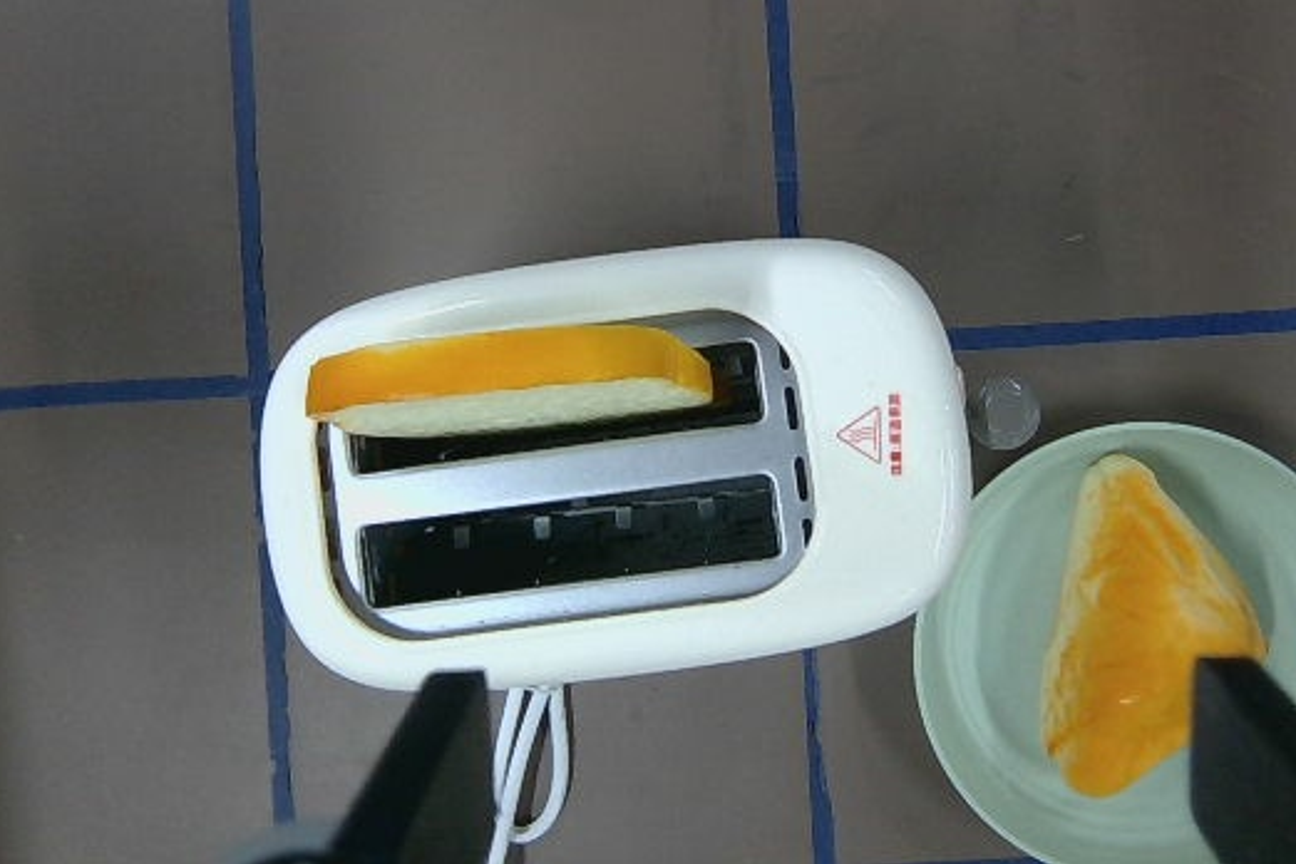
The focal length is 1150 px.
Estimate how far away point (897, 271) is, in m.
0.362
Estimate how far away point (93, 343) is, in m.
0.526
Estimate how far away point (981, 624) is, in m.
0.513
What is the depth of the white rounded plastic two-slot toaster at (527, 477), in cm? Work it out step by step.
Physical size ≈ 22.0 cm
Endpoints: (263, 514), (964, 418)
Apparent size = √((964 − 263)² + (514 − 418)²) = 708 px
Distance = focal length × physical size ÷ apparent size = 1150 × 22.0 ÷ 708 = 35.7 cm
